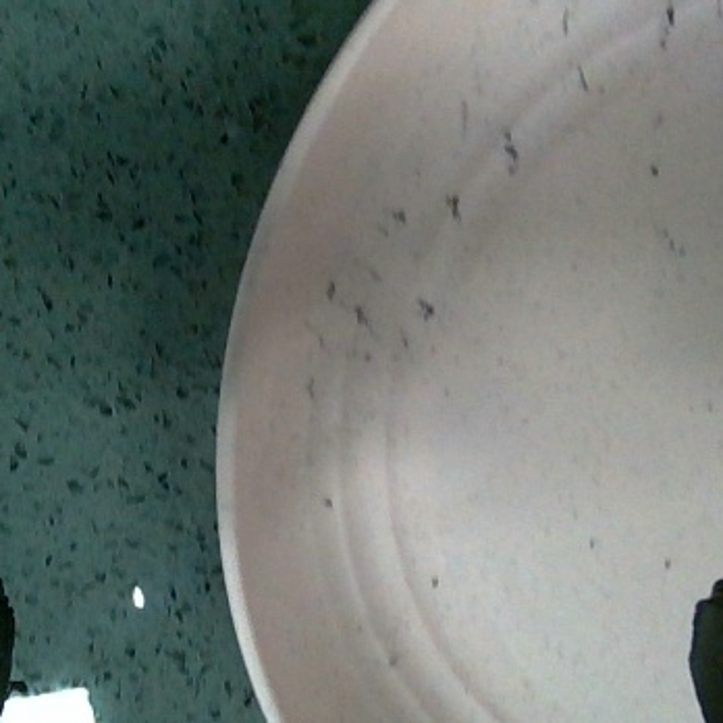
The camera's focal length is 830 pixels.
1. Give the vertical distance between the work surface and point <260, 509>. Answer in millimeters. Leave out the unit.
24
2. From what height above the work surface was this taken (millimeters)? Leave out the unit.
150
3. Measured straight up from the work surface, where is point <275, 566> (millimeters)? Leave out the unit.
21
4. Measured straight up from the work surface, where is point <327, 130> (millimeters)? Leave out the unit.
27
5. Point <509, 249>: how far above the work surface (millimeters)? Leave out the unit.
0
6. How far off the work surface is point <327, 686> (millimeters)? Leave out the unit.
20
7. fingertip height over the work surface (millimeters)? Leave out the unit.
54
